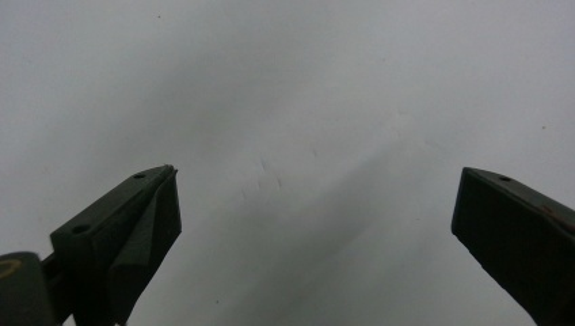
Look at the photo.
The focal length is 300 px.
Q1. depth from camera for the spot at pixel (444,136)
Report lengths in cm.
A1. approx. 12.8 centimetres

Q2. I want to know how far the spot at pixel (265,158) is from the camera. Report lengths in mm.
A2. approx. 130 millimetres

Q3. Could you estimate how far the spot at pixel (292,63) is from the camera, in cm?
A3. approx. 12.7 centimetres

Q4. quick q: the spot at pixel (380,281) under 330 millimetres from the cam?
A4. yes

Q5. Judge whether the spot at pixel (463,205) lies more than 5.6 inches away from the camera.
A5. no

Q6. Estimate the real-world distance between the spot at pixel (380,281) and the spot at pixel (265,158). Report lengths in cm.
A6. approx. 7.7 centimetres

